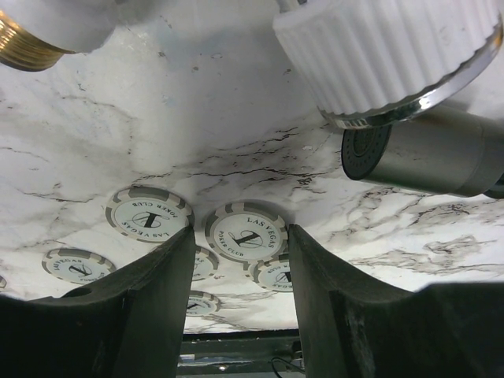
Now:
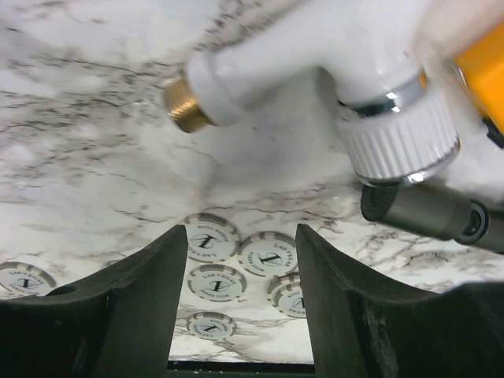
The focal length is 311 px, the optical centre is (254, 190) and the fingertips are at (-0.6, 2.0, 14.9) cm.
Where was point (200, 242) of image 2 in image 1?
[143, 221]
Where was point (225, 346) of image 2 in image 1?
[215, 319]
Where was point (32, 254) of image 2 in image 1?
out of view
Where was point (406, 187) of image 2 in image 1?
[403, 123]
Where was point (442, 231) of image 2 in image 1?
[464, 185]
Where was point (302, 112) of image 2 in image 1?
[227, 15]
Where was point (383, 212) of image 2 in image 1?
[371, 165]
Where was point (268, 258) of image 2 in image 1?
[245, 238]
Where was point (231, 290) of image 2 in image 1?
[200, 268]
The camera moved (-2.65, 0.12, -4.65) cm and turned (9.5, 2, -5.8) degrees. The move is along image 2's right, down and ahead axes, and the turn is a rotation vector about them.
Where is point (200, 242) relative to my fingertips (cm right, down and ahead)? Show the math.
In image 1: (143, 221)
Lens distortion: small
Corrected for the turn = (143, 221) rotated by (-9.5, -2, 5.8) degrees = (122, 263)
Disparity in x = 122 − 200 = -78 px
Pixels from centre = 122 − 254 = -132 px
Depth = (focal length × move right − pixels from centre × move ahead) ÷ disparity = (311 × (-2.65) − (-132) × (-4.65)) ÷ (-78) = (-824.15 − 613.8) ÷ (-78) = -1437.95 ÷ (-78) = 18.4 cm
Right of the camera = (x − centre x) × depth ÷ focal length = (200 − 254) × 18.4 ÷ 311 = -3.2 cm
Down from the camera = (y − centre y) × depth ÷ focal length = (242 − 190) × 18.4 ÷ 311 = 3.1 cm
From the fingertips = (right, down, depth) − fingertips = (-3.2, 3.1, 18.4) − (-0.6, 2.0, 14.9) = (-2.6, 1.1, 3.5) cm
Between the fingers? no
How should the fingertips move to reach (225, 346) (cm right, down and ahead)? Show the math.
In image 1: (215, 319)
Lens distortion: small
Corrected for the turn = (215, 319) rotated by (-9.5, -2, 5.8) degrees = (183, 380)
Disparity in x = 183 − 225 = -42 px
Pixels from centre = 183 − 254 = -71 px
Depth = (focal length × move right − pixels from centre × move ahead) ÷ disparity = (311 × (-2.65) − (-71) × (-4.65)) ÷ (-42) = (-824.15 − 330.15) ÷ (-42) = -1154.3 ÷ (-42) = 27.5 cm
Right of the camera ≈ -2.5 cm
Down from the camera ≈ 14.0 cm
From the fingertips = (right, down, depth) − fingertips = (-2.5, 14.0, 27.5) − (-0.6, 2.0, 14.9) = (-1.9, 12.0, 12.6) cm
Between the fingers? no
